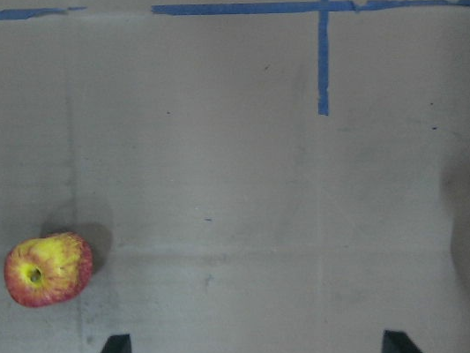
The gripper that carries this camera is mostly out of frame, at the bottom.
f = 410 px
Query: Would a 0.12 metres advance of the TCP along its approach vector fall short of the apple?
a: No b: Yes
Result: b
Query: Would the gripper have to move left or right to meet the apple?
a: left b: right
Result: a
